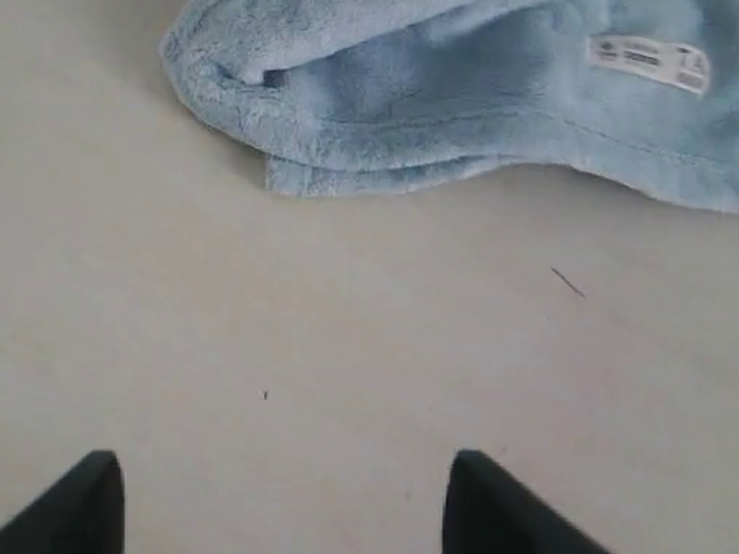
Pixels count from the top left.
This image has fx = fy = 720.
Would a person carrying the small white label over to the towel @ 365,91 have to move it toward the right or the left side of the photo? Left
Is the small white label over 3 centimetres wide? (Y/N) N
